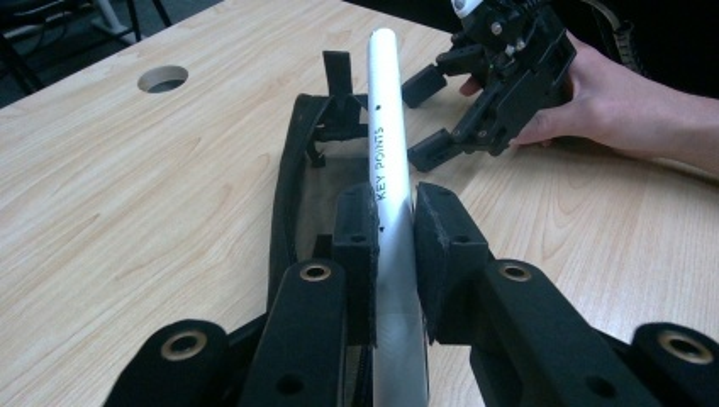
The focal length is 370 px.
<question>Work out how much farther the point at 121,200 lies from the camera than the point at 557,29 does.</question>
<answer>Roughly 1.9 inches.</answer>
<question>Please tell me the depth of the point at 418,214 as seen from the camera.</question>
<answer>Roughly 4.0 inches.</answer>
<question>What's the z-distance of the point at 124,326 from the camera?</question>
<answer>Roughly 8.4 inches.</answer>
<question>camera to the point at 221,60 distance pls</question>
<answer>Roughly 15.3 inches.</answer>
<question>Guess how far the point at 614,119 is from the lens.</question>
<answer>Roughly 9.3 inches.</answer>
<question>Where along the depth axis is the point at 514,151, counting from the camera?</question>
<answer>Roughly 12.0 inches.</answer>
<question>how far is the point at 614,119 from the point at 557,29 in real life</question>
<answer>Roughly 2.8 inches.</answer>
